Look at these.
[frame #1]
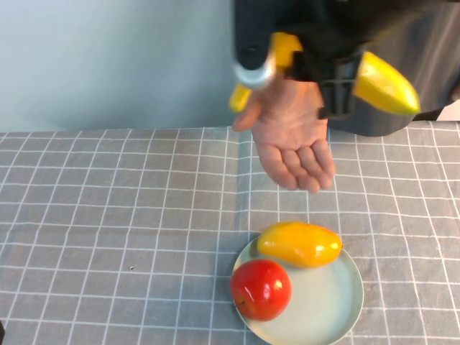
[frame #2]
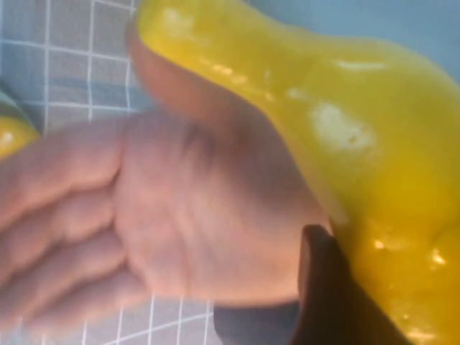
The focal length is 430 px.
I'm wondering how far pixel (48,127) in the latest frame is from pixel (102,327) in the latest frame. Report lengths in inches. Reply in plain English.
The estimated distance from pixel (48,127) in the latest frame to pixel (102,327) in the latest frame is 8.1 inches.
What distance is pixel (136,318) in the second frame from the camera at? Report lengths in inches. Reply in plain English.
Along the camera's viewing axis, pixel (136,318) in the second frame is 18.4 inches out.
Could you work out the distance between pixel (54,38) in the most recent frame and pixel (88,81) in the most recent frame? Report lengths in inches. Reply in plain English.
The actual distance between pixel (54,38) in the most recent frame and pixel (88,81) in the most recent frame is close to 1.9 inches.
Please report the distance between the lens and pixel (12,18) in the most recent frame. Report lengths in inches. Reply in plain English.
Judging by eye, pixel (12,18) in the most recent frame is 14.9 inches from the camera.
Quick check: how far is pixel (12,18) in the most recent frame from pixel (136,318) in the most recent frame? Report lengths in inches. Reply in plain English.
The 3D distance between pixel (12,18) in the most recent frame and pixel (136,318) in the most recent frame comes to 12.3 inches.
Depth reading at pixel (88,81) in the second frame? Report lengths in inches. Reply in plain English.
Pixel (88,81) in the second frame is at a depth of 16.8 inches.
